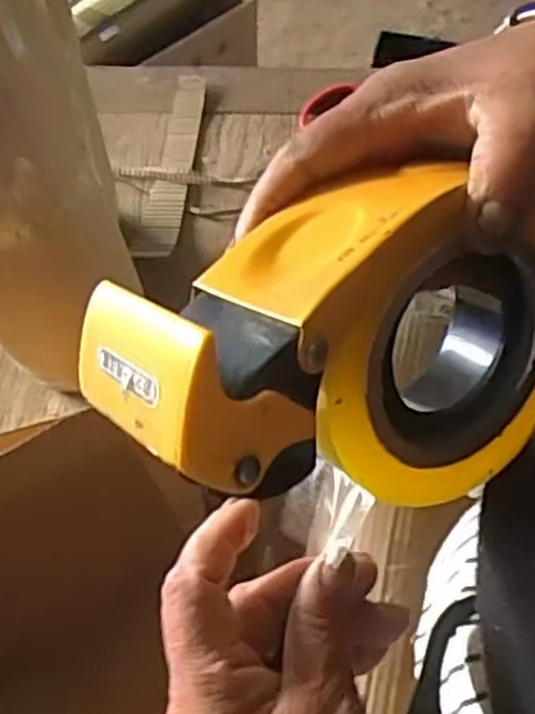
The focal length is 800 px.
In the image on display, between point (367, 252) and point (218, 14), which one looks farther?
point (218, 14)

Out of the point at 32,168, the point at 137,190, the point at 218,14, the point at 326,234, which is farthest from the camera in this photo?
the point at 218,14

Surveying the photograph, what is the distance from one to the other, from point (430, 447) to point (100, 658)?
0.414 metres

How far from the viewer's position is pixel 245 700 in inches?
10.13

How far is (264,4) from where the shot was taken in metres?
2.104

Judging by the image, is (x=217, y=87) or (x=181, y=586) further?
(x=217, y=87)

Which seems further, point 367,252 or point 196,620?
point 196,620

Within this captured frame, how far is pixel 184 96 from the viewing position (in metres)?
0.943

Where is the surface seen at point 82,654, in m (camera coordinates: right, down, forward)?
(-0.138, 0.221, 0.610)

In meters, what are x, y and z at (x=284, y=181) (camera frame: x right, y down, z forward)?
(0.006, -0.060, 0.272)

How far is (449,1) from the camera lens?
82.49 inches

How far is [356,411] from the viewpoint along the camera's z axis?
260 millimetres

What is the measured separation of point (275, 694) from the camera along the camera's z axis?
0.263 m

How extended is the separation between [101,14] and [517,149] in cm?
124.3

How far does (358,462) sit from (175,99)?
768 millimetres

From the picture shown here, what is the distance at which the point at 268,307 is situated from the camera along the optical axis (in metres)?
0.235

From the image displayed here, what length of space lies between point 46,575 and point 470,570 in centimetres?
31.8

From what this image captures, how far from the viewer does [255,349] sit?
0.743 feet

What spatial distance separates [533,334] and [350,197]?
0.298ft

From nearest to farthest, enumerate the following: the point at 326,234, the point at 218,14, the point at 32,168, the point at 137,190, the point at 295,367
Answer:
the point at 295,367 < the point at 326,234 < the point at 32,168 < the point at 137,190 < the point at 218,14

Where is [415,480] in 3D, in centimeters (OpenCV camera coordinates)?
(5.3, 4.4, 28.9)

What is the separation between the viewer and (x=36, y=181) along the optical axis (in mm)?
526

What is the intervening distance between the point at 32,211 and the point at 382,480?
1.190 feet
